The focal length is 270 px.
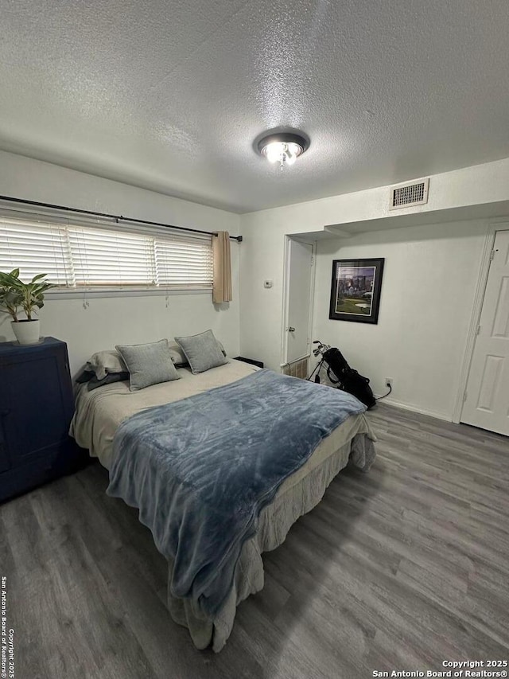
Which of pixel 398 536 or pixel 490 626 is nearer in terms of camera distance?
pixel 490 626

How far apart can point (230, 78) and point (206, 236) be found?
2.17 m

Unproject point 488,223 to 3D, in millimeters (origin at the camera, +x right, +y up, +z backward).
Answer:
(2267, 1124, -2572)

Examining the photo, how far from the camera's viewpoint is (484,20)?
957 millimetres

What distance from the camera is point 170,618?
1.25 meters

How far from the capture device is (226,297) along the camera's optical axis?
11.6 ft

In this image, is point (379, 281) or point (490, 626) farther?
point (379, 281)

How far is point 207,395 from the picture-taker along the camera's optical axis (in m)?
2.25

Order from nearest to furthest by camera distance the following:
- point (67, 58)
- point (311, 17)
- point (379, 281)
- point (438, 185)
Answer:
1. point (311, 17)
2. point (67, 58)
3. point (438, 185)
4. point (379, 281)

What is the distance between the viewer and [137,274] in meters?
2.84

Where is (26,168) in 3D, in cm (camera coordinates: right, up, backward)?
(-178, 134, -208)

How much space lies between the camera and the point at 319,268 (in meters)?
3.83

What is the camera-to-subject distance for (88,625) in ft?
4.00

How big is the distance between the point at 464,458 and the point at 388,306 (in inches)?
68.8

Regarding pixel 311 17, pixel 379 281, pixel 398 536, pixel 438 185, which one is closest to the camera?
pixel 311 17

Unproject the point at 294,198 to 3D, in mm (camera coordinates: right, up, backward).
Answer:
(454, 1592, -3006)

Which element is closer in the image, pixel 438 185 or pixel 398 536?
pixel 398 536

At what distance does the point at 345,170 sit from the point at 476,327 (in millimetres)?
2072

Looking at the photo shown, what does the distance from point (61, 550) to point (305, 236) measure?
3.64 m

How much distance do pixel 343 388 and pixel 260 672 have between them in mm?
2698

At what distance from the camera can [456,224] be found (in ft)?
9.02

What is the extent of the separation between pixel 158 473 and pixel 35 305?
5.66 feet

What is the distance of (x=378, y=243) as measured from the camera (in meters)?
3.26
